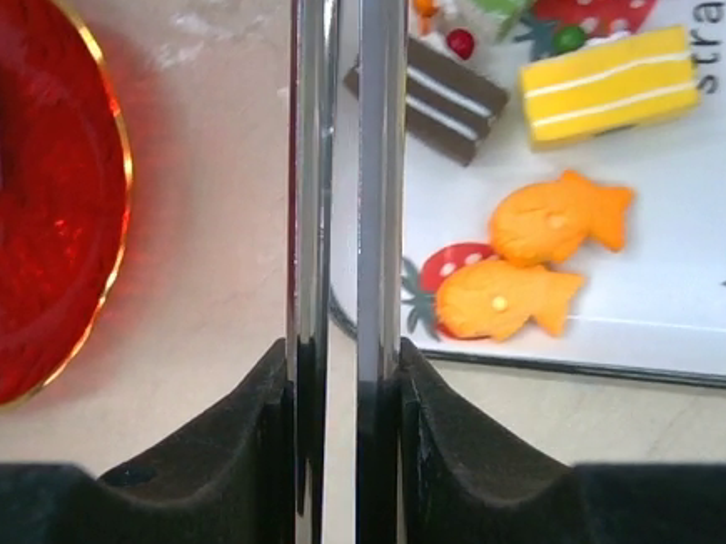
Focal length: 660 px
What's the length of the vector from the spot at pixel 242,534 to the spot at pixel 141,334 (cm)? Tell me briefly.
29.3cm or so.
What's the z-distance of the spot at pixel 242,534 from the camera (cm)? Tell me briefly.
That's 6.5cm.
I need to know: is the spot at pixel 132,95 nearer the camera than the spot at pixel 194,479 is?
No.
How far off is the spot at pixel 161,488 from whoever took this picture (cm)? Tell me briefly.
Roughly 6.8cm.
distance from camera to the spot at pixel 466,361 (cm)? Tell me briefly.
Depth: 28.9cm.
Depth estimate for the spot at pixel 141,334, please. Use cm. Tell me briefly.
Approximately 33.8cm.
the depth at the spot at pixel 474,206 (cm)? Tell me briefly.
Roughly 29.9cm.
